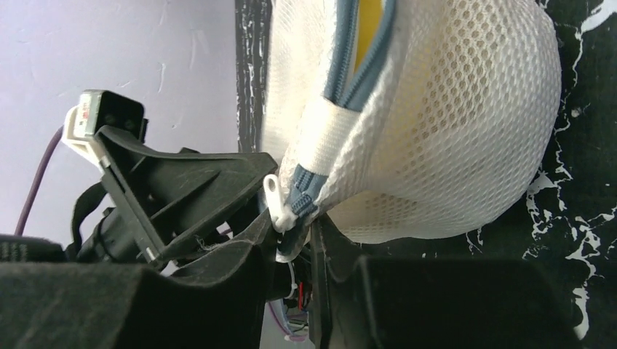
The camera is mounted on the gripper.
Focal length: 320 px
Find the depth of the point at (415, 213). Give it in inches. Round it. 6 in
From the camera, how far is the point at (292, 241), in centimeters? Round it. 13 cm
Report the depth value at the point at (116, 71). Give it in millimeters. 575 mm
